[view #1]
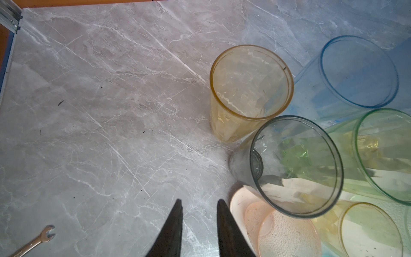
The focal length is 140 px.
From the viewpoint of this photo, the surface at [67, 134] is 10.5 inches away.
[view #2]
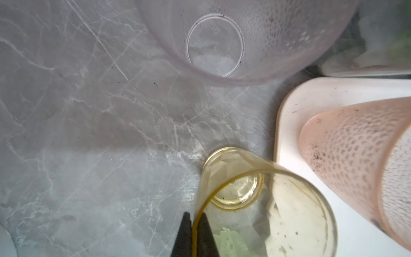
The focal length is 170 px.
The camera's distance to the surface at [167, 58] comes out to 5.8 inches.
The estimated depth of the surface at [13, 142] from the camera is 5.9 inches.
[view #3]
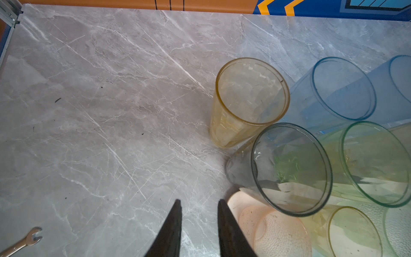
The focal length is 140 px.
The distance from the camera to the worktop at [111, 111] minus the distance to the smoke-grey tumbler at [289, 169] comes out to 3.4 inches.
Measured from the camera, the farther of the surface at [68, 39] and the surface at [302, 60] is the surface at [302, 60].
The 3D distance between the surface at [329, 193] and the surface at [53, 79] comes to 18.2 inches.
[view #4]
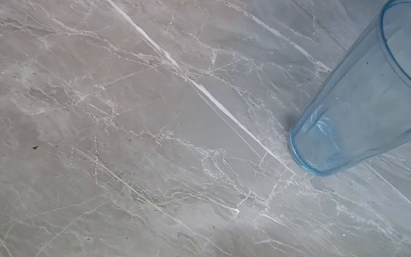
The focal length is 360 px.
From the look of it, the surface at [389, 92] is 9.8 inches from the camera.
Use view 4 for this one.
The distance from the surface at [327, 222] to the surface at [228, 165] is 4.0 inches.
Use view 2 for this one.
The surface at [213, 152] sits 6.4 inches from the camera.
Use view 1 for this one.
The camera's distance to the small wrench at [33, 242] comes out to 8.8 inches.
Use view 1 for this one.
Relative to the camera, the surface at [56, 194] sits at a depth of 9.5 inches.
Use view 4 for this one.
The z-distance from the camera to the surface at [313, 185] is 13.5 inches.
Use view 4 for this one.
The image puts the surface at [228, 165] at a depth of 12.8 inches.
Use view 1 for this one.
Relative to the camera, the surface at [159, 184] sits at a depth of 9.8 inches.
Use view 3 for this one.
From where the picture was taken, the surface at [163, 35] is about 13.6 inches away.
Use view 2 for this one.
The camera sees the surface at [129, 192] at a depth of 6.4 inches.
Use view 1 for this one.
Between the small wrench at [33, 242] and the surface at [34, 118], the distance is 7.7 inches.
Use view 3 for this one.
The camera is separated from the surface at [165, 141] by 10.8 inches.
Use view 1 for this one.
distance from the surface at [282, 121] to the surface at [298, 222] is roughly 5.5 inches
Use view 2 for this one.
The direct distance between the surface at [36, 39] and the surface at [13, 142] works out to 3.6 inches.
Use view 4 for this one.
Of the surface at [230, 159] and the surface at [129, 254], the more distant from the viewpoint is the surface at [230, 159].
